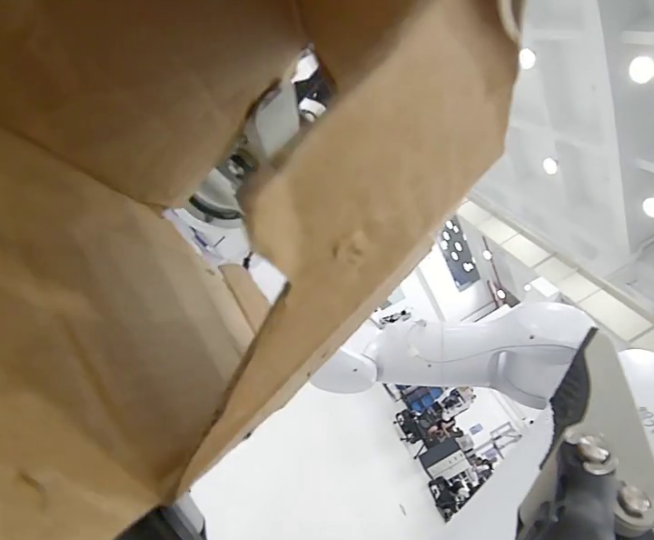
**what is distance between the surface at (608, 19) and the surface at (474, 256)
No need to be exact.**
3.6 m.

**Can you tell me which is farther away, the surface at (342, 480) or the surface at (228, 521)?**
The surface at (342, 480).

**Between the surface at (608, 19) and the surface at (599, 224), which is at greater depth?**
The surface at (599, 224).

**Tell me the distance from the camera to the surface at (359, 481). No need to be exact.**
3.6 m.

